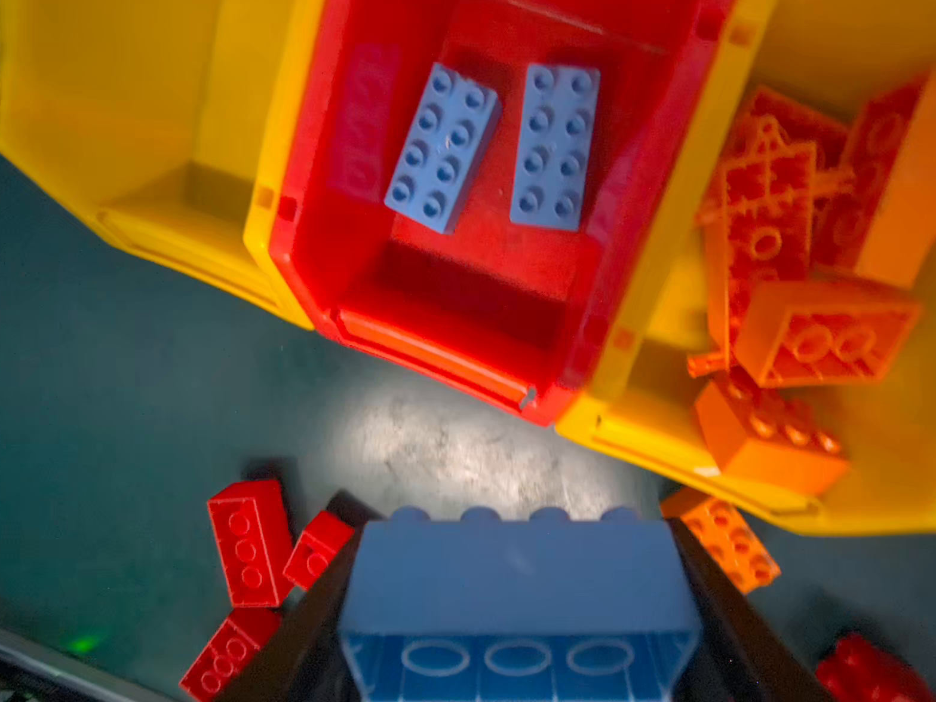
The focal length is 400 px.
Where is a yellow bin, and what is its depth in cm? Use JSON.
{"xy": [926, 429], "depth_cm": 13.6}
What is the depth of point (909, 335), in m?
0.149
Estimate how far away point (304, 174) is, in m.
0.137
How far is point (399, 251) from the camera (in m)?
0.211
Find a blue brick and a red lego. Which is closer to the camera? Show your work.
Blue brick: at (460, 108), depth ≈ 17.7 cm
Red lego: at (249, 516), depth ≈ 23.1 cm
Depths: 17.7 < 23.1
Answer: blue brick
